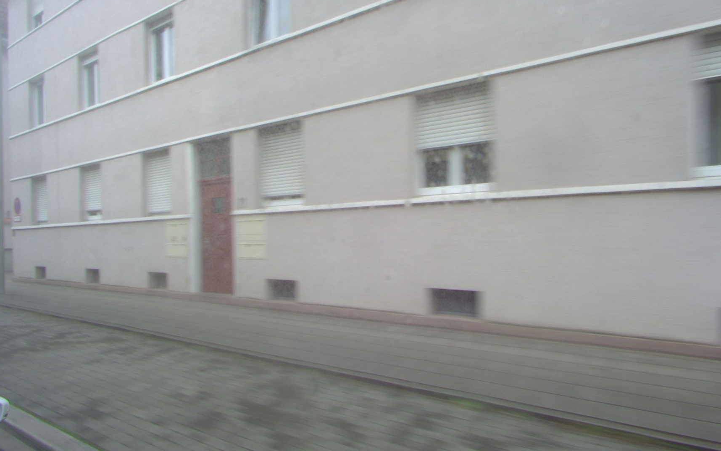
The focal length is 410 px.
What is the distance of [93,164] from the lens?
39.3 feet

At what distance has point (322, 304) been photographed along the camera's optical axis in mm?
7080

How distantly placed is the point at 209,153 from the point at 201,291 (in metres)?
3.03

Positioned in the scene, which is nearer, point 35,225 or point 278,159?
point 278,159

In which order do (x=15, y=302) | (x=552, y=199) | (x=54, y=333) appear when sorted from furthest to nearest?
(x=15, y=302) → (x=54, y=333) → (x=552, y=199)

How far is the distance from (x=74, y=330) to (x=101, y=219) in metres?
5.49

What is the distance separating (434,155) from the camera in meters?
6.62

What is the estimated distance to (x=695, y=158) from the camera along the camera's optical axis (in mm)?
4317

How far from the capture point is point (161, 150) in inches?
400

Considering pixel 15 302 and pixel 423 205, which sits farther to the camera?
pixel 15 302

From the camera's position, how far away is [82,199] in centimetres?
1211

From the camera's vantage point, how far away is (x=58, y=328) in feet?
22.9

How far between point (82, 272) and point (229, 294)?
610 cm

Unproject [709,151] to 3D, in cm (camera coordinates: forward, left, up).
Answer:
(474, -411, 84)

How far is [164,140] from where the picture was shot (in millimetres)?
9773

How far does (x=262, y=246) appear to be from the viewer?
7.96m

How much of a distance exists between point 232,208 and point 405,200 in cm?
417

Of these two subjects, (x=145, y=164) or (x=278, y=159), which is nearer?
(x=278, y=159)

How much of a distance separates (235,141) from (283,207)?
71.7 inches

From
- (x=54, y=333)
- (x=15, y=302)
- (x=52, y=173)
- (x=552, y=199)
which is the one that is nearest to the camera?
(x=552, y=199)

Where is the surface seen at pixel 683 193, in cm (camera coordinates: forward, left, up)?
(438, -351, 34)

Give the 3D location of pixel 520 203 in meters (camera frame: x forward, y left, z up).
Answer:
(5.32, -2.09, 0.27)

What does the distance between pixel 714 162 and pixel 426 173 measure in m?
3.66
